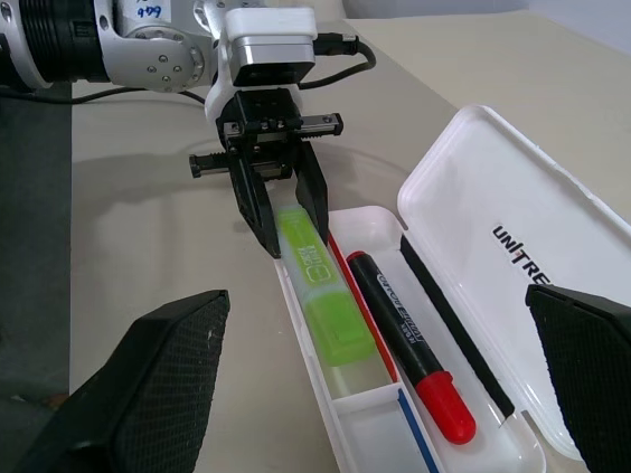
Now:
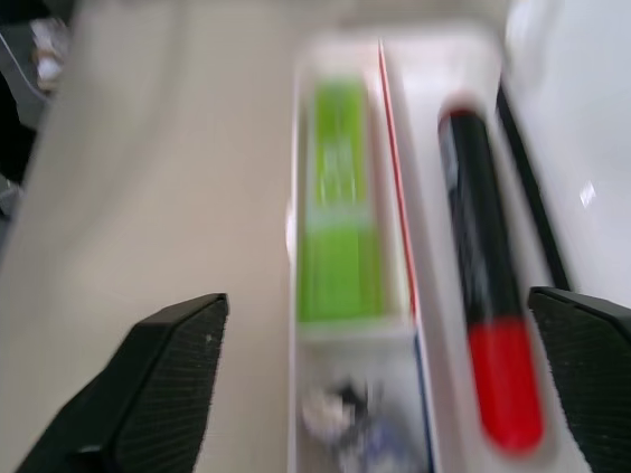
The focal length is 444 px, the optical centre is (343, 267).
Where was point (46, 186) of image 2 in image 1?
[95, 324]
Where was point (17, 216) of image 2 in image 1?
[77, 349]
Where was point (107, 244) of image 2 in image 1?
hidden
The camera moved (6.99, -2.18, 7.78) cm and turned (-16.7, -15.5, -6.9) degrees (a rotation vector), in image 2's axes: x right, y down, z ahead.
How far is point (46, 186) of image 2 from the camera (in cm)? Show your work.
Same point in image 1: (95, 324)
Lens distortion: small
With the camera's turn undone = (95, 324) rotated by (16.7, 15.5, 6.9) degrees = (236, 173)
Parallax in x = 236 − 46 = 190 px
Pixels from centre = 236 − 343 = -107 px
Depth = (focal length × move right − pixels from centre × move ahead) ÷ parallax = (444 × 6.99 − (-107) × 7.78) ÷ 190 = (3103.56 − (-832.46)) ÷ 190 = 3936.02 ÷ 190 = 20.7 cm
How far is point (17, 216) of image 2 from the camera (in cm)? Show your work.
Same point in image 1: (77, 349)
Lens distortion: small
With the camera's turn undone = (77, 349) rotated by (16.7, 15.5, 6.9) degrees = (222, 194)
Parallax in x = 222 − 17 = 205 px
Pixels from centre = 222 − 343 = -121 px
Depth = (focal length × move right − pixels from centre × move ahead) ÷ parallax = (444 × 6.99 − (-121) × 7.78) ÷ 205 = (3103.56 − (-941.38)) ÷ 205 = 4044.94 ÷ 205 = 19.7 cm
